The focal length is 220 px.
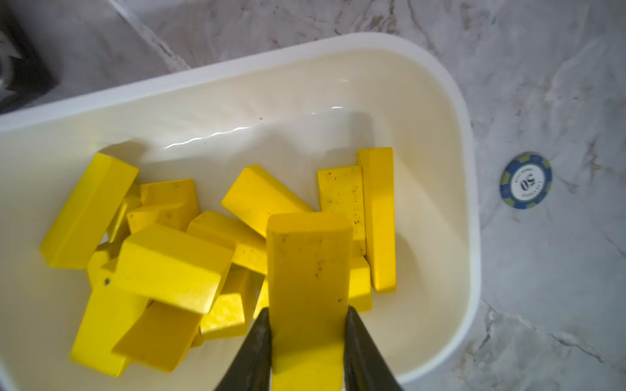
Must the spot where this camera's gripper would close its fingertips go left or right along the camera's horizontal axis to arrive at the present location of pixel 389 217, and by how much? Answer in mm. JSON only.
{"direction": "right", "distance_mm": 50}

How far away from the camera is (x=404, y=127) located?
0.450 ft

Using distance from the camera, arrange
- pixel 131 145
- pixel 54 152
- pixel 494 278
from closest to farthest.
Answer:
pixel 54 152 < pixel 131 145 < pixel 494 278

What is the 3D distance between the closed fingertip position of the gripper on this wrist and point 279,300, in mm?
26

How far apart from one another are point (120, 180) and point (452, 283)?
20.2cm

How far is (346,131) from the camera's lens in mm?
154

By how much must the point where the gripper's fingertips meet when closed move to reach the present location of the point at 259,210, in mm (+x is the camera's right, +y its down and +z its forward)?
(-30, -41, 38)

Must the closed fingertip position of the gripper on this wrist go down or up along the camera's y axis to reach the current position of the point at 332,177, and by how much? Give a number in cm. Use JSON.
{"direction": "up", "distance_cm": 6.1}

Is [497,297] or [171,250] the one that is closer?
[171,250]

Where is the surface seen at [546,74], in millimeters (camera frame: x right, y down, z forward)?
(173, -81, 159)

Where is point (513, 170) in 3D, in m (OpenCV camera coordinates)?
(0.158, -0.017, 0.169)

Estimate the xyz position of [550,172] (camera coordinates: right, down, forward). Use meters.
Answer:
(0.189, -0.016, 0.170)

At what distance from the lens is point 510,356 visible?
0.666 ft

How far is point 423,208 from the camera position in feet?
0.46

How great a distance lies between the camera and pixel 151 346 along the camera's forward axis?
0.354 ft

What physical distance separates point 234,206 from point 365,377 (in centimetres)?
10.3

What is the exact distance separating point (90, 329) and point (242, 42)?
0.18m

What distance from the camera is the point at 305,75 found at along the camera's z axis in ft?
0.34

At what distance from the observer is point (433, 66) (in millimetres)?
92

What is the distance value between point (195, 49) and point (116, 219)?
11.3cm

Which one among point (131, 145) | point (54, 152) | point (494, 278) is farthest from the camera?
point (494, 278)

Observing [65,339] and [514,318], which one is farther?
[514,318]

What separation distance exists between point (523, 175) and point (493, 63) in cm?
8.3

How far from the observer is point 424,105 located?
110mm

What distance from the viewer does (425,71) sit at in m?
0.09

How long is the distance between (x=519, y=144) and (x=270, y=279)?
0.21m

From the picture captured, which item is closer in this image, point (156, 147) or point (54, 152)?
point (54, 152)
